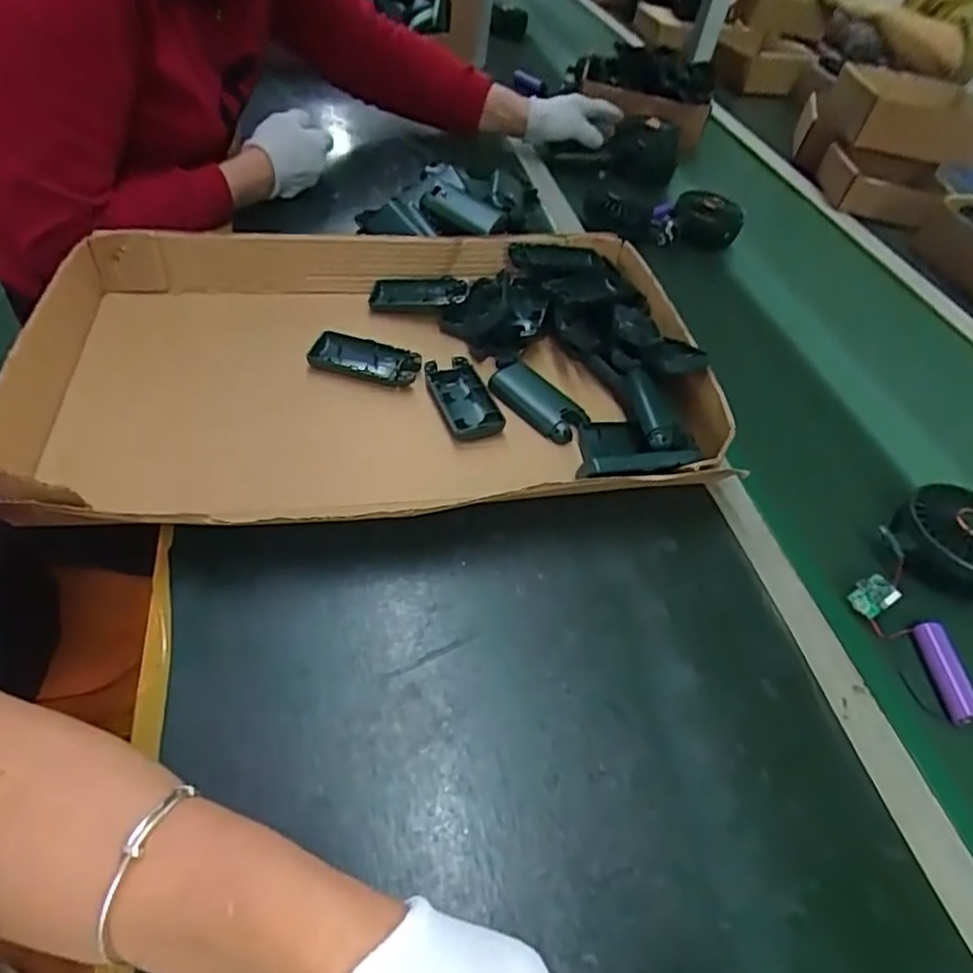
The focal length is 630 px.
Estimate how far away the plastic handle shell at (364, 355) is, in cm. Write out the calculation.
Edge pixels: (311, 346), (419, 373)
Physical size: about 9.9 cm
Size in pixels = sqrt((419 - 311)^2 + (373 - 346)^2) = 111 px
Depth = focal length * physical size / size in pixels = 630 * 9.9 / 111 = 56.2 cm
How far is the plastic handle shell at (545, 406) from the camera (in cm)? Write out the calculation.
Edge pixels: (496, 365), (575, 428)
Physical size: about 8.7 cm
Size in pixels = sqrt((575 - 496)^2 + (428 - 365)^2) = 101 px
Depth = focal length * physical size / size in pixels = 630 * 8.7 / 101 = 54.3 cm
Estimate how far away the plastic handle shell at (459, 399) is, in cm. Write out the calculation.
Edge pixels: (433, 361), (476, 441)
Physical size: about 7.8 cm
Size in pixels = sqrt((476 - 433)^2 + (441 - 361)^2) = 91 px
Depth = focal length * physical size / size in pixels = 630 * 7.8 / 91 = 54.0 cm
